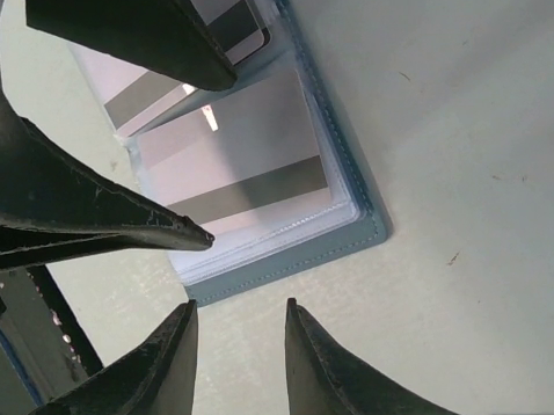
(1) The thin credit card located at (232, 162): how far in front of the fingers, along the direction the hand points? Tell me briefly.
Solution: Around 8.3 cm forward.
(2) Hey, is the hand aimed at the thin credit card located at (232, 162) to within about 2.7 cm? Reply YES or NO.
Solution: YES
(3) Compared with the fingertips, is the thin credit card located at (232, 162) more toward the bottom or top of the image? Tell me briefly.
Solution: The thin credit card located at (232, 162) is nearer the top of the image than the fingertips.
